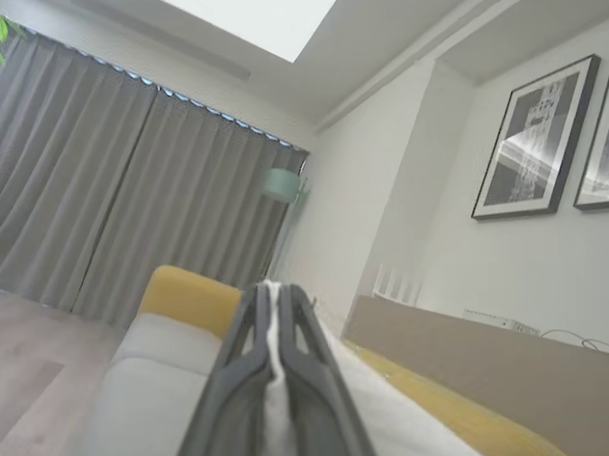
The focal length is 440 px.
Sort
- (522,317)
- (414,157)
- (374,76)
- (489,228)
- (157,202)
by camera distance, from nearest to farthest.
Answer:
(522,317) < (489,228) < (414,157) < (374,76) < (157,202)

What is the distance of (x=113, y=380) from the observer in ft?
4.108

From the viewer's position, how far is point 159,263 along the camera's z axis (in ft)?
10.634

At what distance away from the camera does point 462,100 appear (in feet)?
7.142

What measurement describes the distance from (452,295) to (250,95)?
248.9 cm

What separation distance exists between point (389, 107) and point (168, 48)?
6.445ft

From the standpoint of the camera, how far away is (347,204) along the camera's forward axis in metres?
2.467

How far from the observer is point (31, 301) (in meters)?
2.889

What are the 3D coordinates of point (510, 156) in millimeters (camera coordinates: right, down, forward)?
(784, -274, 1751)

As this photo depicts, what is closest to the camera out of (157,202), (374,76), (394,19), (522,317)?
(522,317)

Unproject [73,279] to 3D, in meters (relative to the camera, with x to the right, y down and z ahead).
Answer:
(-1.673, 0.372, 3.040)

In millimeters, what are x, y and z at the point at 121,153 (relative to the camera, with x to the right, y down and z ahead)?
(-1394, -568, 3224)

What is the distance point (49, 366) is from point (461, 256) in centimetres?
187.8

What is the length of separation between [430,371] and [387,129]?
1.387 meters

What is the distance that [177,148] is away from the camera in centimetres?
335.5

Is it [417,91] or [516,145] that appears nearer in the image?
[516,145]

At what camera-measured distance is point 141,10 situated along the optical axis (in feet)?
9.998

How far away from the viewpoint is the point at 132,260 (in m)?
3.186

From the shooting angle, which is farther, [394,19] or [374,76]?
[374,76]

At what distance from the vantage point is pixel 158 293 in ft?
8.320

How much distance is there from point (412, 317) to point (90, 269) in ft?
8.108

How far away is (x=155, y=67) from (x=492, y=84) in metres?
2.474

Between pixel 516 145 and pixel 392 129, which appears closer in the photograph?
pixel 516 145
